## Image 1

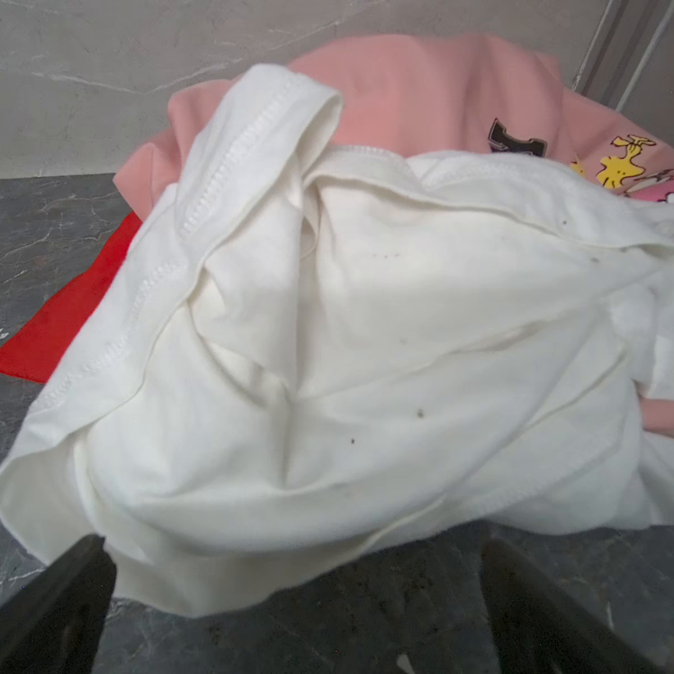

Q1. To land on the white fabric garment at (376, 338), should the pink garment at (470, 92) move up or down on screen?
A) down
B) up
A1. A

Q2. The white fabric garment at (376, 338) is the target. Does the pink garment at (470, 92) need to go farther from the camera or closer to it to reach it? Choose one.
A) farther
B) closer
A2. B

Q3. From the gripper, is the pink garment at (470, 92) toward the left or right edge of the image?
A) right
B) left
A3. A

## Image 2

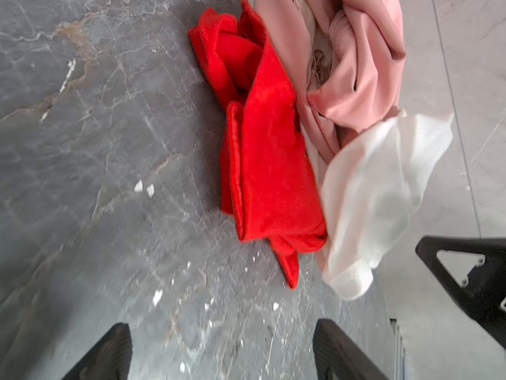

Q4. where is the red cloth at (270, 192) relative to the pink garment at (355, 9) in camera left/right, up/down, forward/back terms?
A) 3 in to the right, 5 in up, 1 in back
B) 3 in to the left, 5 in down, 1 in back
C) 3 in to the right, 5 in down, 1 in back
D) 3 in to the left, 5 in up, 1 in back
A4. B

